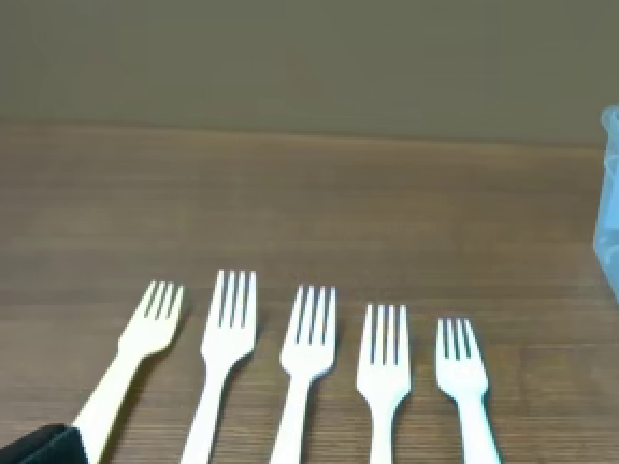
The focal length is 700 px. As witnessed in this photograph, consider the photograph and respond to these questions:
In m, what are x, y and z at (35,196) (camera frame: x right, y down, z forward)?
(-0.193, -0.026, 0.538)

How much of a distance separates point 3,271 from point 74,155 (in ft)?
0.538

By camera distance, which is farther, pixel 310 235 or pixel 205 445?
pixel 310 235

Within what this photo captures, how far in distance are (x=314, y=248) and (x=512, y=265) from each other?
13.1 centimetres

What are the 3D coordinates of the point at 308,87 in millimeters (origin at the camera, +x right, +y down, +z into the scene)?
(1, -127, 615)

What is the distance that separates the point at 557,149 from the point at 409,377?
33.8 centimetres

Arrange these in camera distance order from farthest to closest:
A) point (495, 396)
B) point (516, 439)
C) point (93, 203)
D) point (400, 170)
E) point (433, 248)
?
1. point (400, 170)
2. point (93, 203)
3. point (433, 248)
4. point (495, 396)
5. point (516, 439)

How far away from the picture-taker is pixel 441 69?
0.592 m

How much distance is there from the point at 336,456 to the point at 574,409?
4.78 inches

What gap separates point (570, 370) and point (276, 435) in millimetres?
158

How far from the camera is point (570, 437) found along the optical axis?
32.1 centimetres

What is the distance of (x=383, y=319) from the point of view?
40.2 centimetres

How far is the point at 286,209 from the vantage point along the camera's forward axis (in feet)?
1.697

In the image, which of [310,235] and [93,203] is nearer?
[310,235]

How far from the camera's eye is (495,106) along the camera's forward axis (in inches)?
23.77

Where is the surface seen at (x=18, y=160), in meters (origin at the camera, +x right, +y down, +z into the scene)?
(-0.226, -0.057, 0.592)

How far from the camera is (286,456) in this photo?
317 millimetres

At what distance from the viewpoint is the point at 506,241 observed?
1.554 feet

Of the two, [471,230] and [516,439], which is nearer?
[516,439]

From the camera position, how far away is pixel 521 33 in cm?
56.6

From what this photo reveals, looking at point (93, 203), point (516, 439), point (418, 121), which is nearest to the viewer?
point (516, 439)

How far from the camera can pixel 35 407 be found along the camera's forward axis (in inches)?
13.98

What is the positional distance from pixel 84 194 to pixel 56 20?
17.0cm
